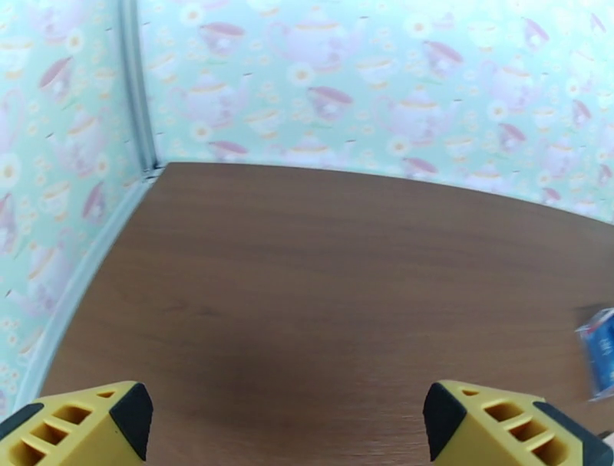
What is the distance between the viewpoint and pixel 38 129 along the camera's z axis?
10.17 inches

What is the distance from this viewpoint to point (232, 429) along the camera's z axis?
0.694 ft

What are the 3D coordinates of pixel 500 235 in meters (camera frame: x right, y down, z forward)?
(0.295, -0.007, 0.386)

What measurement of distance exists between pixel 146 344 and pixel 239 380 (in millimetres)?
92

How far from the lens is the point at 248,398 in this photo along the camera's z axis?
0.233 metres

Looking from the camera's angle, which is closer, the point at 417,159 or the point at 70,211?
the point at 70,211

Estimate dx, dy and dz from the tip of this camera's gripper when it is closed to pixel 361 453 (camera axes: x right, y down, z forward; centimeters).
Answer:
(5.0, 11.2, 10.9)

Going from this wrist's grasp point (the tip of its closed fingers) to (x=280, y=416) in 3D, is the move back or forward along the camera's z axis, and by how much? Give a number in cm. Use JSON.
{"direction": "forward", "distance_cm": 13.3}

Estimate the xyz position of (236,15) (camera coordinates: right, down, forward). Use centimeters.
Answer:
(-7.6, -30.6, 35.2)

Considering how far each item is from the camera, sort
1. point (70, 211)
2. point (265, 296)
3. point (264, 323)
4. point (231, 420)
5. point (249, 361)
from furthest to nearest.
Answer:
1. point (70, 211)
2. point (265, 296)
3. point (264, 323)
4. point (249, 361)
5. point (231, 420)

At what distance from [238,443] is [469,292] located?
277mm

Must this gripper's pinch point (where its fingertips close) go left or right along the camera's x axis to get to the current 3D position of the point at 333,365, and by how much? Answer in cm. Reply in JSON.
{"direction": "right", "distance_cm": 3.2}

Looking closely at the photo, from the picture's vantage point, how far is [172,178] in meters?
0.448

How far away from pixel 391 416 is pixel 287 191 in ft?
1.001

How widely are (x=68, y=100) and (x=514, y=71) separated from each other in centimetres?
63.6

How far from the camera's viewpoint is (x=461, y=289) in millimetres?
317

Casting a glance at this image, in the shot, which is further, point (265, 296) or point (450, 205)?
point (450, 205)

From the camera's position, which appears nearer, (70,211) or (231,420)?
(231,420)

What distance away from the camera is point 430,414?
0.085 meters

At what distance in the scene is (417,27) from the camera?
34.1 centimetres

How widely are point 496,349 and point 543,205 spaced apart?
371mm

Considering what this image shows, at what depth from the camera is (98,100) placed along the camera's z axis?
35.6 centimetres

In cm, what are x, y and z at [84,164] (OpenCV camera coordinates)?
(-28.1, -10.3, 35.8)

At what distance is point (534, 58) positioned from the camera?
32.5cm

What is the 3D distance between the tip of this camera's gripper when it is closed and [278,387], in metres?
0.167

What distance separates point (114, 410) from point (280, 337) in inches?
8.58

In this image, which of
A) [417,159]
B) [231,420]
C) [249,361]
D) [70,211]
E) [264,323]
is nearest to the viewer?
[231,420]
